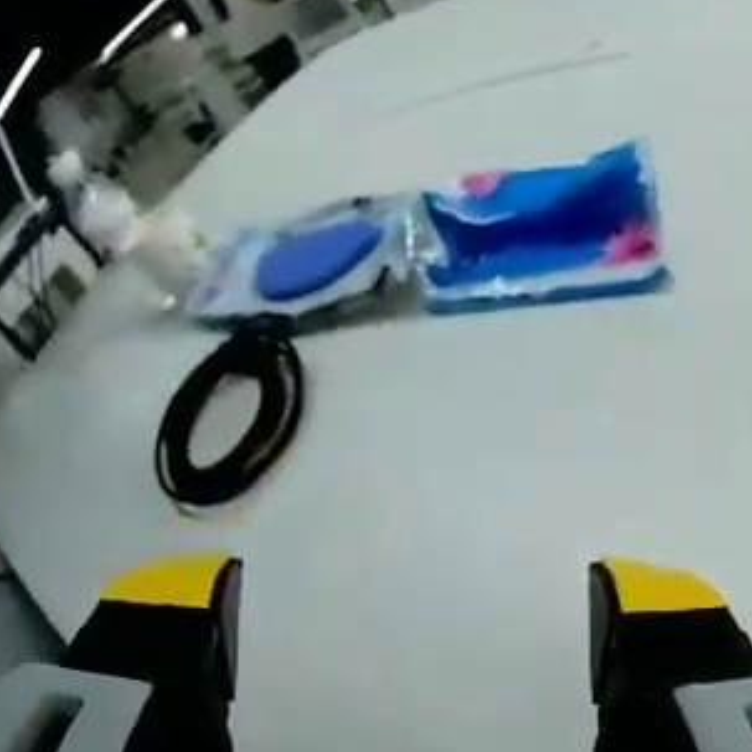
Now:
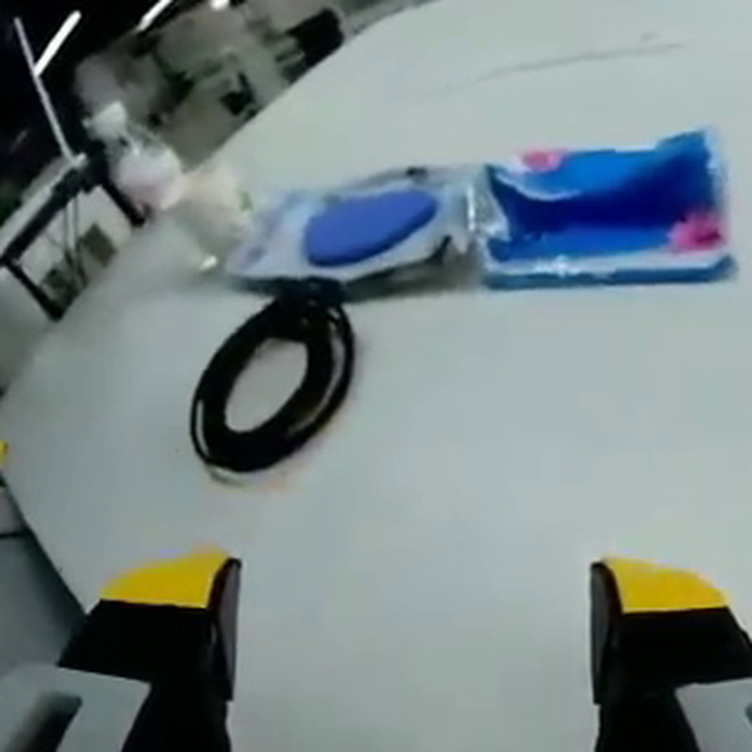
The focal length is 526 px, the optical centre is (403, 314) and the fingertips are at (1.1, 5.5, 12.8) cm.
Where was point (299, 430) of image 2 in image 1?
[254, 463]
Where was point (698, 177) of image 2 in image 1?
[630, 189]
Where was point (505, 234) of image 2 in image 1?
[443, 260]
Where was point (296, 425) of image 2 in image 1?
[252, 458]
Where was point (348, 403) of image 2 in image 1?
[301, 435]
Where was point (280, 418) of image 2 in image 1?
[238, 453]
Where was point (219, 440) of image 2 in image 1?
[183, 476]
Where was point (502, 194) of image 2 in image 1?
[440, 221]
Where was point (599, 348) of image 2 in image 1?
[536, 368]
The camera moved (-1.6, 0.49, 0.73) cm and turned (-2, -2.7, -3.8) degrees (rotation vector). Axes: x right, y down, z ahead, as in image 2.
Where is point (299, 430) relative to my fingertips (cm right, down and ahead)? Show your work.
Match in image 1: (254, 463)
Lens distortion: too large to triangulate
Depth by eye ≈ 24.5 cm
Right of the camera ≈ -5.0 cm
Down from the camera ≈ 5.6 cm
From the fingertips = (right, down, depth) − fingertips = (-5.0, 5.6, 24.5) − (1.1, 5.5, 12.8) = (-6.1, 0.1, 11.7) cm
Would closing now pinch that exact spot? no
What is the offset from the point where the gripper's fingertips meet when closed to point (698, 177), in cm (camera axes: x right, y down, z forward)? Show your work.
Match in image 1: (630, 189)
Lens distortion: too large to triangulate
Depth by eye ≈ 21.6 cm
Right of the camera ≈ 14.0 cm
Down from the camera ≈ -6.5 cm
From the fingertips = (right, down, depth) − fingertips = (14.0, -6.5, 21.6) − (1.1, 5.5, 12.8) = (12.9, -12.0, 8.8) cm
Would closing now pinch that exact spot? no
